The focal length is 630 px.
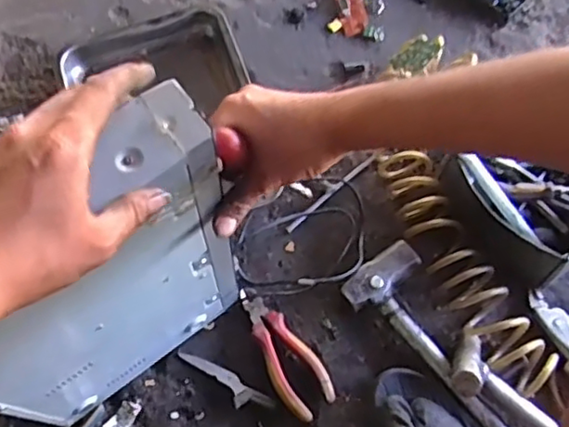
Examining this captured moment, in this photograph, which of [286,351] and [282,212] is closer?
[286,351]

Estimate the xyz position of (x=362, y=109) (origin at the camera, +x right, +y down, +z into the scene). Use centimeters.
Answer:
(5.5, -7.4, 45.2)

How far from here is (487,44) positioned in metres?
0.988

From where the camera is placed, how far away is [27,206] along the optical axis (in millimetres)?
323

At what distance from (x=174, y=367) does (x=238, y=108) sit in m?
0.415

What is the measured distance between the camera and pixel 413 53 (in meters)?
0.875

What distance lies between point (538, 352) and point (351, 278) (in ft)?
0.764

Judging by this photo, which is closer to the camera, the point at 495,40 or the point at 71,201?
the point at 71,201

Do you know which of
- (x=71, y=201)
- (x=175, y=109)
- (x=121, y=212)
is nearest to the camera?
(x=71, y=201)

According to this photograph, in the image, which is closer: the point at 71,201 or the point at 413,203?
the point at 71,201

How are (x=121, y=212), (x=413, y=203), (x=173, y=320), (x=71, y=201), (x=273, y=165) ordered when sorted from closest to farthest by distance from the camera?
(x=71, y=201)
(x=121, y=212)
(x=273, y=165)
(x=173, y=320)
(x=413, y=203)

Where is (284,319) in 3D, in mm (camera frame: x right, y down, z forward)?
(0, 131, 779)

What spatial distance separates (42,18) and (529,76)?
0.847 m

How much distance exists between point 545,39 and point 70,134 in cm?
87.5

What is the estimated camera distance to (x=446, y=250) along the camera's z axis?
0.828 meters

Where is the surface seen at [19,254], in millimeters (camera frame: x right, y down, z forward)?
(-136, 21, 319)

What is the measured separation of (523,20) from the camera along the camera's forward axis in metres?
1.004

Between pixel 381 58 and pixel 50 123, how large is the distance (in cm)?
71.0

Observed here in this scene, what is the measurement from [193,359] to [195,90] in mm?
413

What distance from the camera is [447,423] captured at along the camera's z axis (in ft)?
2.333

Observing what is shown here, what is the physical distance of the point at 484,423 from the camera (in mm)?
722

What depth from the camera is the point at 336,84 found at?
962 mm

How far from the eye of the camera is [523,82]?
385mm
